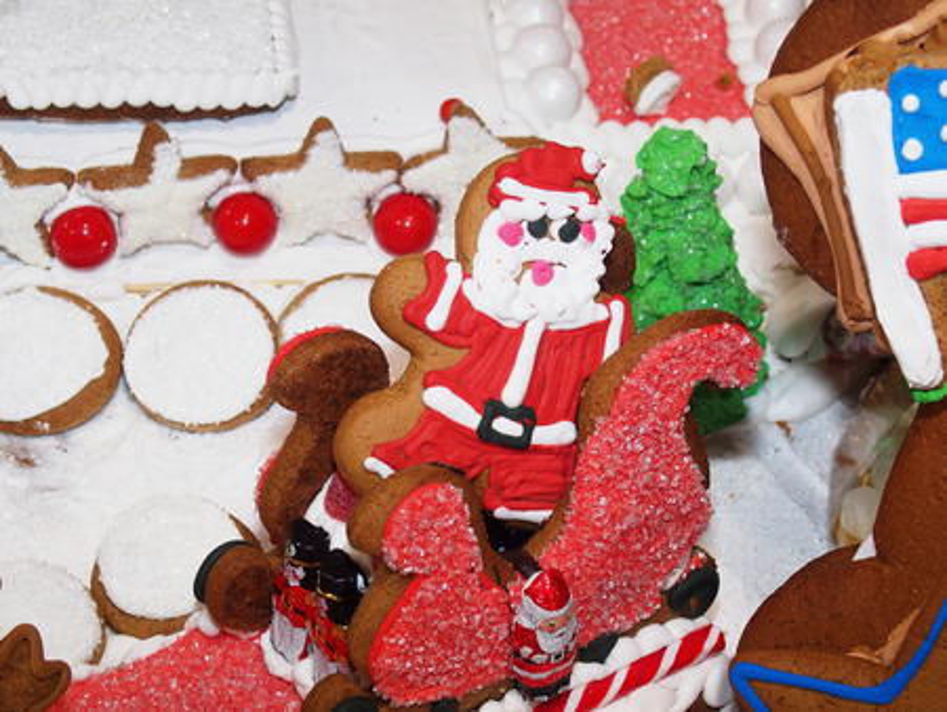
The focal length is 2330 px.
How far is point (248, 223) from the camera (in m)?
0.856
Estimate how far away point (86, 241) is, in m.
0.850
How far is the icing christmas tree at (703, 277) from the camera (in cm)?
79.5
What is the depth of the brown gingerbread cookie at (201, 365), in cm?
83.5
